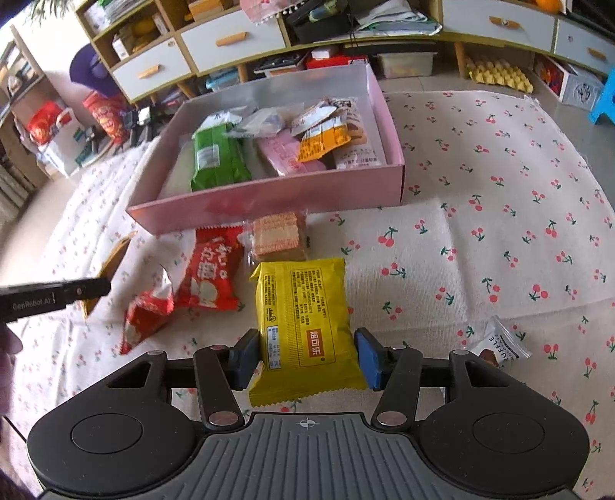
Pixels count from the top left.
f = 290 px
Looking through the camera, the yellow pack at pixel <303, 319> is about 131 mm away.
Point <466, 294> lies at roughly 178 mm from the camera.
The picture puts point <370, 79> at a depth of 280 mm.
